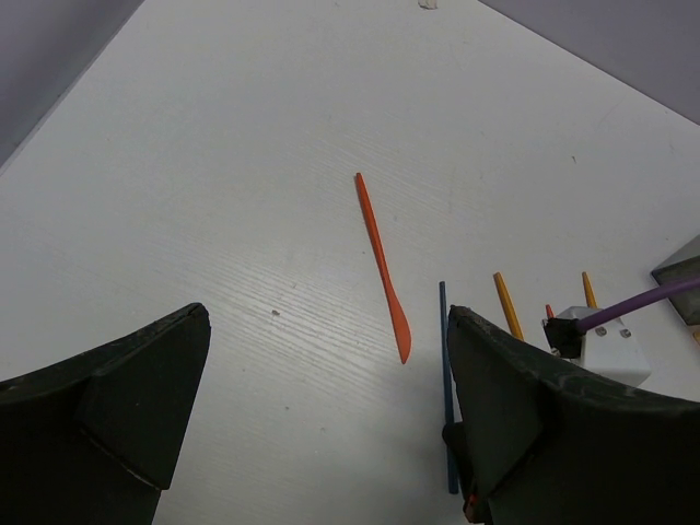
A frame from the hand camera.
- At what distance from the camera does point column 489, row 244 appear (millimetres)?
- 449 mm
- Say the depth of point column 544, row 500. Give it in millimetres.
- 78 mm
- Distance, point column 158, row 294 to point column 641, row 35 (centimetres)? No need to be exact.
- 63 cm
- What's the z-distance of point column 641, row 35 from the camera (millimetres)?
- 529 mm
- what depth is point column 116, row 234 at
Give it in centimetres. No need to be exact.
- 36 cm
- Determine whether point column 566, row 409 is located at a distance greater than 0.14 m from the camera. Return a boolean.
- false
